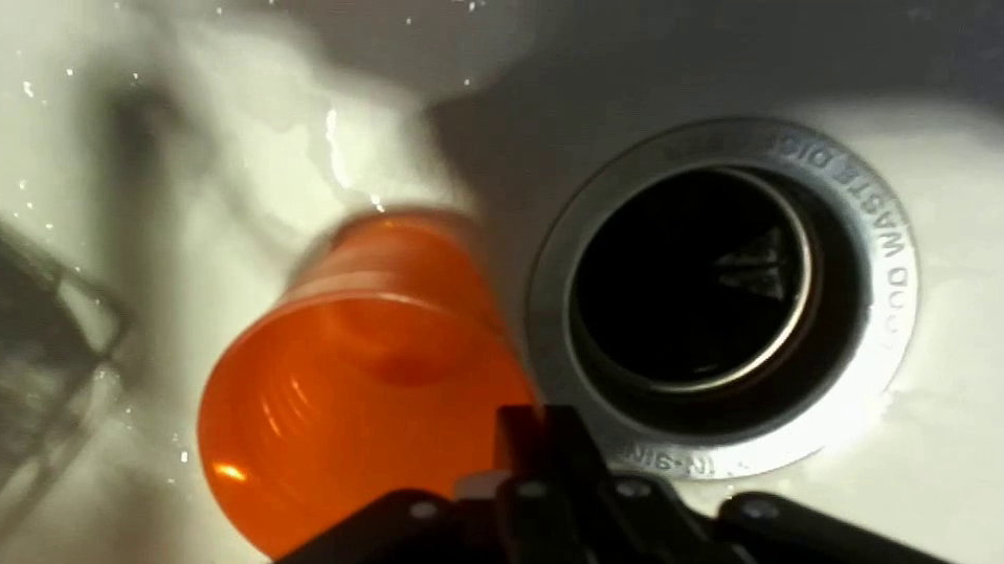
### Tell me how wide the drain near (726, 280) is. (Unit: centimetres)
11.3 centimetres

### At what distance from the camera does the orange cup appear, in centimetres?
23.5 centimetres

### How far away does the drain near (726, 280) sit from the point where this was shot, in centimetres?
24.5 centimetres

